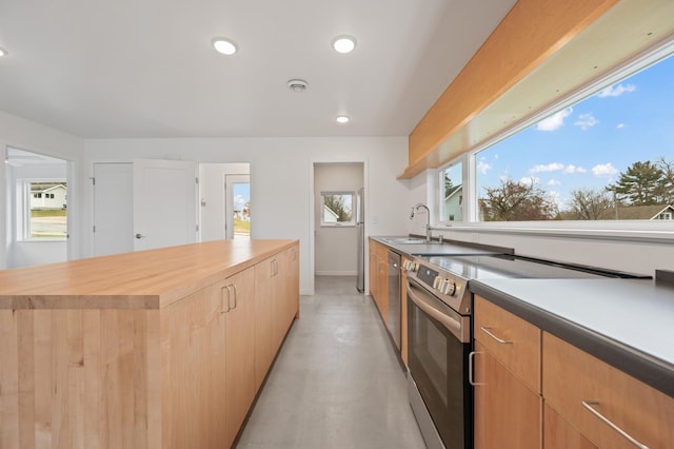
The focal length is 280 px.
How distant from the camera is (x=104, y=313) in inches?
27.5

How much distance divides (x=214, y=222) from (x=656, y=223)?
6.07m

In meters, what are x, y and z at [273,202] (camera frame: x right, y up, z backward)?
(-0.99, 0.33, -4.39)

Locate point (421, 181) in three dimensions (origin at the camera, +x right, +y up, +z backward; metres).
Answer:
(1.16, 0.58, -3.89)

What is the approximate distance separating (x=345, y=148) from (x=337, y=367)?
3.17m

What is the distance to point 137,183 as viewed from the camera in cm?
412

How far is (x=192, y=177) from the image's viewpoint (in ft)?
14.2

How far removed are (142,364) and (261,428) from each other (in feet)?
3.53

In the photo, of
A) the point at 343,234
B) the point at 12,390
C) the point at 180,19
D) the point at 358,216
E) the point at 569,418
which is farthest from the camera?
the point at 343,234

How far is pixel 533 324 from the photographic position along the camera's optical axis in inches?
25.8

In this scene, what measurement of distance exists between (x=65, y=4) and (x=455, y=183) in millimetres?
3450

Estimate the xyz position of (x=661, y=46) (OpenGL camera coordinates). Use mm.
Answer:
(1212, 662, -1059)

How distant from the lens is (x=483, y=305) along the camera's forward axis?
35.6 inches

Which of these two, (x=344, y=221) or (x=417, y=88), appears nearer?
(x=417, y=88)

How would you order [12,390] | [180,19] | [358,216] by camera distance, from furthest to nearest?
[358,216]
[180,19]
[12,390]

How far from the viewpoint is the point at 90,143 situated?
4.49 metres

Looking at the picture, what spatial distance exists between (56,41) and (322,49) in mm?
1953

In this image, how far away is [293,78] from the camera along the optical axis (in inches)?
103

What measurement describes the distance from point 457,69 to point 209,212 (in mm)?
5153

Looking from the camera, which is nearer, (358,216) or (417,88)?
(417,88)

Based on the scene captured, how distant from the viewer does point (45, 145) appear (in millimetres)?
3938

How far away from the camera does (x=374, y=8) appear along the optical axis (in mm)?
1739
